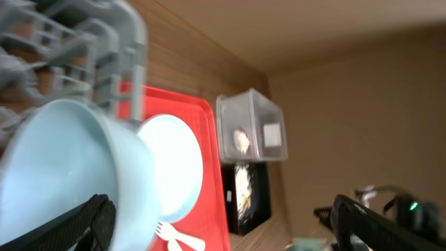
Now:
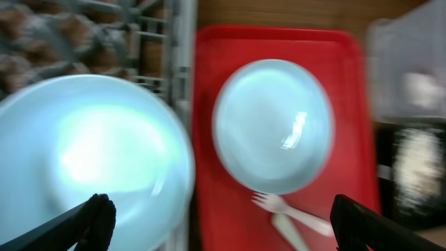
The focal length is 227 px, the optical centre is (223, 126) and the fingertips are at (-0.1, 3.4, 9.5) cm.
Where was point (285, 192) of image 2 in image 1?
[175, 220]
